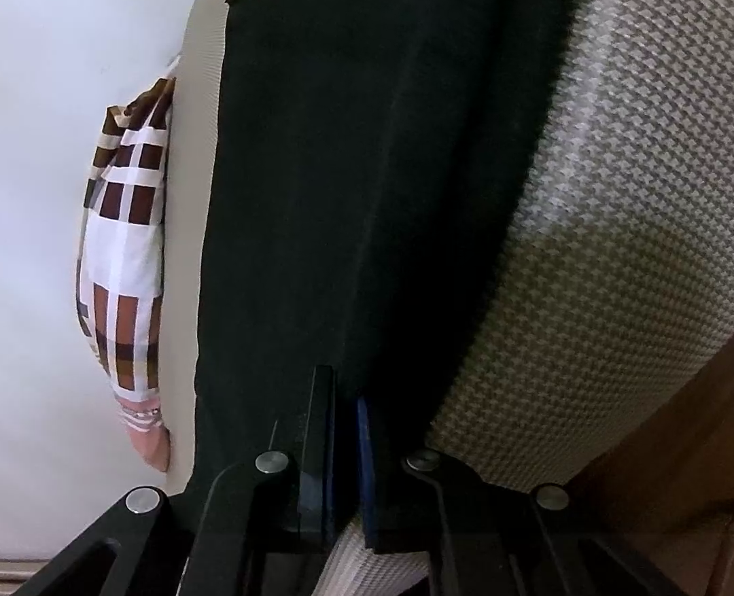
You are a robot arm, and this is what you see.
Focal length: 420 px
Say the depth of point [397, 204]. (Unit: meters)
around 0.093 m

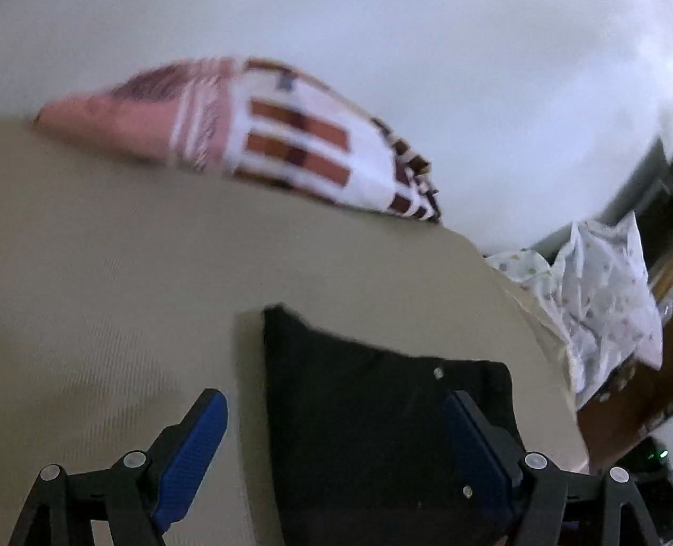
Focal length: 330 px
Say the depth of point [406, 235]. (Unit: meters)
around 0.594 m

